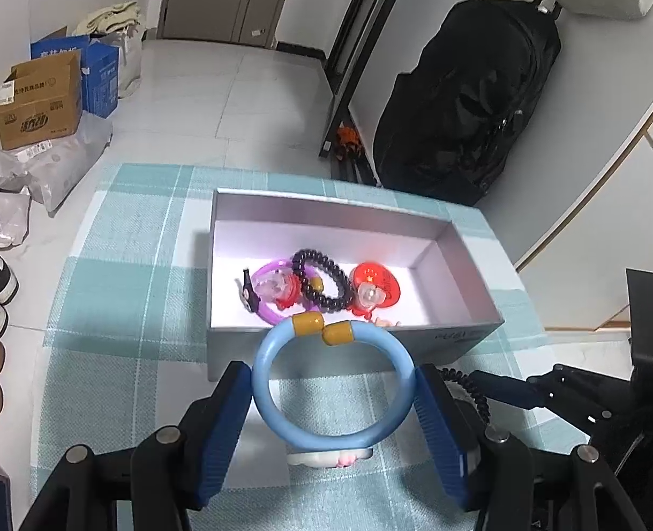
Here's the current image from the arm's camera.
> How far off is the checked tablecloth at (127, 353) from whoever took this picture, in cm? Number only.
16.6
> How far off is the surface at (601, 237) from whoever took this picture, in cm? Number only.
45.5
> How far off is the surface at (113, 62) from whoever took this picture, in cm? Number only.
84.5
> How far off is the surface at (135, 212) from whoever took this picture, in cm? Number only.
23.4
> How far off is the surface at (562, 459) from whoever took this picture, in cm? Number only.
5.8
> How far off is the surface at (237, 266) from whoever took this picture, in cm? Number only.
22.9
